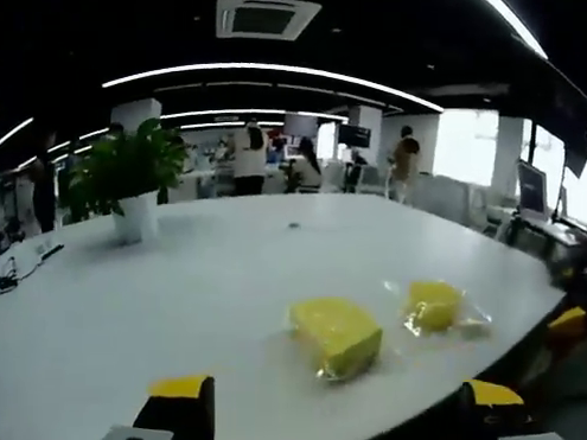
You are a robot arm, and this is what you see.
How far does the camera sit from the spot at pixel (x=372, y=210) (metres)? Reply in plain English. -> In camera coordinates, the spot at pixel (x=372, y=210) has a depth of 0.990 metres.
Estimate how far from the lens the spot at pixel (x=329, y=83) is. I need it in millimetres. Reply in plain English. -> The distance from the camera to the spot at pixel (x=329, y=83) is 4953 millimetres.
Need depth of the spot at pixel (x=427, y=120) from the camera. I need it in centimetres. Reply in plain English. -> The depth of the spot at pixel (x=427, y=120) is 510.9 centimetres.
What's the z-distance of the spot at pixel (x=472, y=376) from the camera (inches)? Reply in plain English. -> From where the picture was taken, the spot at pixel (x=472, y=376) is about 7.2 inches away.
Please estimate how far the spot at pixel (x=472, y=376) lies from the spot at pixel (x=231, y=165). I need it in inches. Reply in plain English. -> Going straight from the spot at pixel (x=472, y=376) to the spot at pixel (x=231, y=165) covers 125.0 inches.
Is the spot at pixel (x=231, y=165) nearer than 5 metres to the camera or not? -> yes
